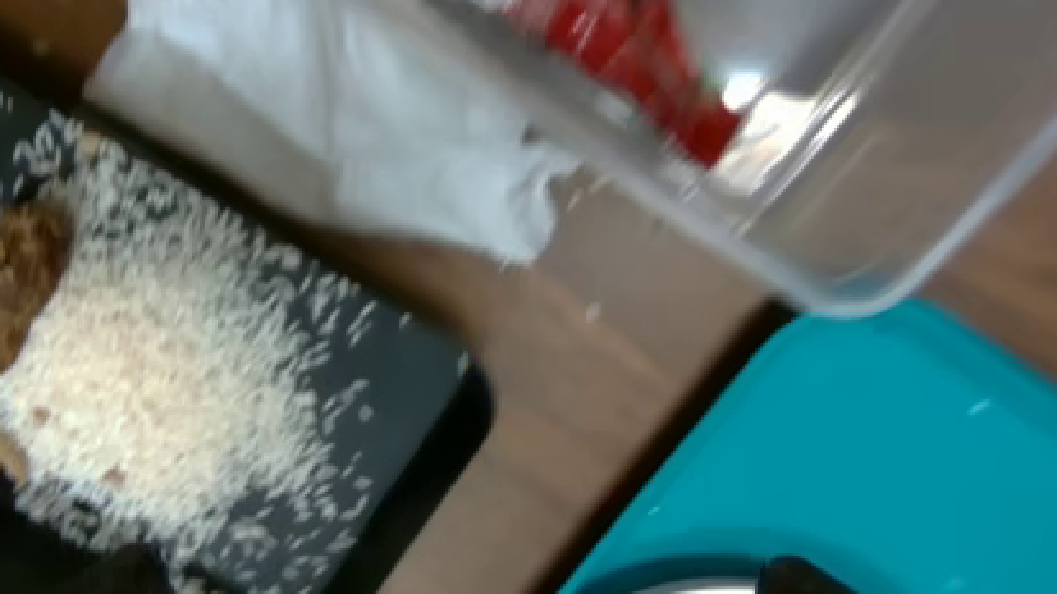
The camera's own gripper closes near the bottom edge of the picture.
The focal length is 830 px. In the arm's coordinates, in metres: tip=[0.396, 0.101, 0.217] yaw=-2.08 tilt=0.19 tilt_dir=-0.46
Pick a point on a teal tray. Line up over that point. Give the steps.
Teal tray: at (886, 457)
Where the gripper would land: (470, 230)
Error right in the image ≈ 0.167 m
Error up in the image ≈ -0.089 m
Image right, in the arm's axes = (cos(yaw), sin(yaw)) = (cos(-2.08), sin(-2.08)) = (-0.487, -0.873)
Image up, in the arm's axes = (-sin(yaw), cos(yaw)) = (0.873, -0.487)
Move = error right * image right + error up * image up = 0.167 * (-0.487, -0.873) + (-0.089) * (0.873, -0.487) = (-0.159, -0.102) m
New position = tip + move = (0.396, 0.101) + (-0.159, -0.102) = (0.237, -0.001) m
Length of the move = sqrt((-0.159)^2 + (-0.102)^2) = 0.189 m
Lined up to begin with (within 0.02 m)? 0.189 >= 0.02, so no
